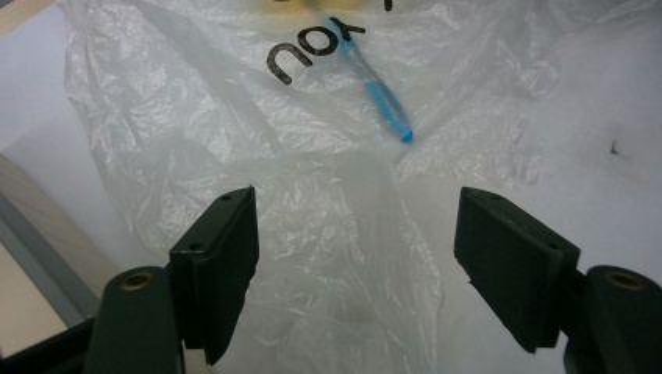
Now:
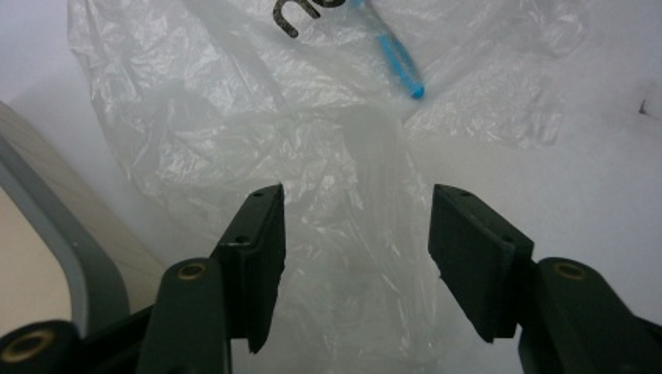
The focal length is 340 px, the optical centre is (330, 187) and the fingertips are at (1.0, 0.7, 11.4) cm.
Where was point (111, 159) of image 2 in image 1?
[112, 210]
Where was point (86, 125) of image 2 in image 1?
[85, 175]
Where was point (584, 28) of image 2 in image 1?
[557, 73]
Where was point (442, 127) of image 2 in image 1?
[431, 169]
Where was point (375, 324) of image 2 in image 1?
out of view
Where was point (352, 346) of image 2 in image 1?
out of view
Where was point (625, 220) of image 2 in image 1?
[606, 257]
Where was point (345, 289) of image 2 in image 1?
[349, 339]
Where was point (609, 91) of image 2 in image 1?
[583, 132]
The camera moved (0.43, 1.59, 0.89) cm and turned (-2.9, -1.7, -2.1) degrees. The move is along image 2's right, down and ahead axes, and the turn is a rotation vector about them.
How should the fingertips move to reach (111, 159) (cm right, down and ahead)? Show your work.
Same point in image 1: (112, 210)
Lens distortion: small
With the camera's turn undone = (112, 210) rotated by (2.9, 1.7, 2.1) degrees = (126, 185)
Parallax in y = 185 - 159 = 26 px
Pixels from centre = 185 - 187 = -2 px
Depth = (focal length * move down - pixels from centre * move ahead) / parallax = (340 * 1.59 - (-2) * 0.89) / 26 = (540.6 - (-1.78)) / 26 = 542.38 / 26 = 20.9 cm
Right of the camera = (x - centre x) * depth / focal length = (111 - 330) * 20.9 / 340 = -13.5 cm
Down from the camera = (y - centre y) * depth / focal length = (159 - 187) * 20.9 / 340 = -1.7 cm
From the fingertips = (right, down, depth) - fingertips = (-13.5, -1.7, 20.9) - (1.0, 0.7, 11.4) = (-14.5, -2.4, 9.5) cm
Between the fingers? no
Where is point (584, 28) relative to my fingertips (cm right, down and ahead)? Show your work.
Same point in image 1: (557, 73)
Lens distortion: small
With the camera's turn undone = (557, 73) rotated by (2.9, 1.7, 2.1) degrees = (581, 60)
Parallax in y = 60 - 28 = 32 px
Pixels from centre = 60 - 187 = -127 px
Depth = (focal length * move down - pixels from centre * move ahead) / parallax = (340 * 1.59 - (-127) * 0.89) / 32 = (540.6 - (-113.03)) / 32 = 653.63 / 32 = 20.4 cm
Right of the camera ~ 15.4 cm
Down from the camera ~ -9.7 cm
From the fingertips = (right, down, depth) - fingertips = (15.4, -9.7, 20.4) - (1.0, 0.7, 11.4) = (14.4, -10.4, 9.0) cm
Between the fingers? no
